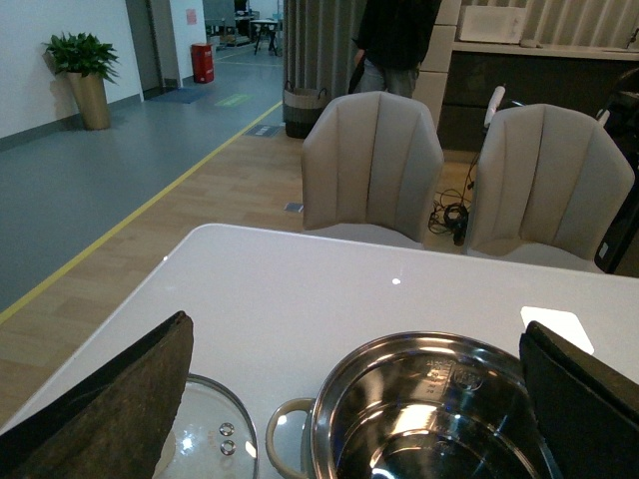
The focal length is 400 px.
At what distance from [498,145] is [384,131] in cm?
36.0

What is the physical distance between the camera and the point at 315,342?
58.4cm

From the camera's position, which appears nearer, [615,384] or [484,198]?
[615,384]

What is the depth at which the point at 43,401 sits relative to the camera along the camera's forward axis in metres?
0.484

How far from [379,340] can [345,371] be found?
4.9 cm

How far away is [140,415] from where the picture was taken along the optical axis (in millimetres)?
76

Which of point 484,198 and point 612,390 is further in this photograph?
point 484,198

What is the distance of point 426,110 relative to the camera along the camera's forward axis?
125.4cm

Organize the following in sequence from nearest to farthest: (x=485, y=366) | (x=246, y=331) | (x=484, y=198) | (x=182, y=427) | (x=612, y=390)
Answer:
(x=612, y=390) < (x=485, y=366) < (x=182, y=427) < (x=246, y=331) < (x=484, y=198)

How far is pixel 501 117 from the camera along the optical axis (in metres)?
1.242

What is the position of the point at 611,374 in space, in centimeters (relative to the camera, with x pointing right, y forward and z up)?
(5.9, 7.9, -2.6)

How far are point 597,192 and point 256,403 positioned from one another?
125.2 centimetres

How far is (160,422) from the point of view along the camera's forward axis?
0.084m

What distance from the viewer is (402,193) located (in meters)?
1.389

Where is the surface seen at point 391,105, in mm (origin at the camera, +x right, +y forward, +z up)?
(240, 1296, 457)

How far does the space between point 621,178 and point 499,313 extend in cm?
86.0

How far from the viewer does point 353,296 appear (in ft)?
2.230

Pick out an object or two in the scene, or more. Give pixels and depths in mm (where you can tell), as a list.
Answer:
- glass lid [211,434]
- pot [429,409]: 402 mm
